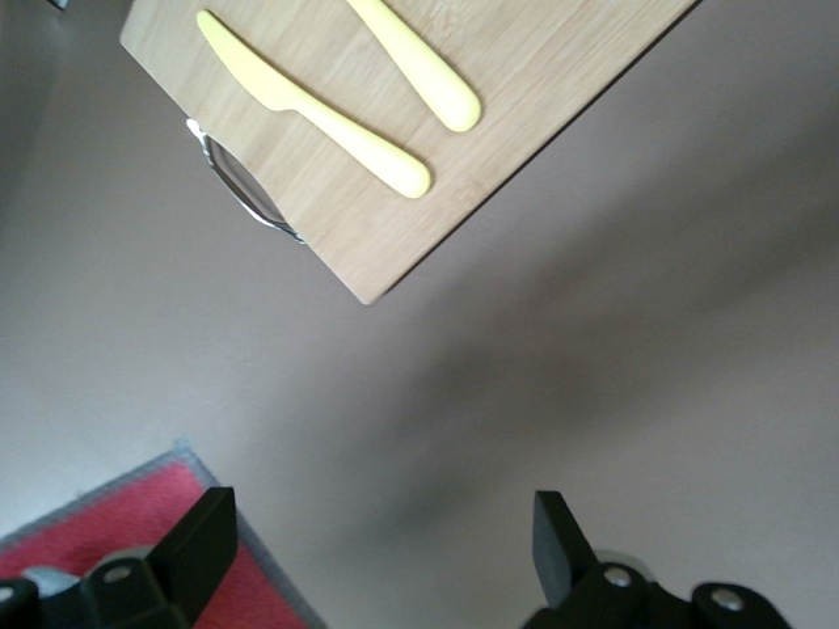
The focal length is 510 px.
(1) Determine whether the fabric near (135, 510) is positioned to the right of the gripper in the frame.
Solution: no
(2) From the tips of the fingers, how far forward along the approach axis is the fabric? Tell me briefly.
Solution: Something like 0.6 centimeters.
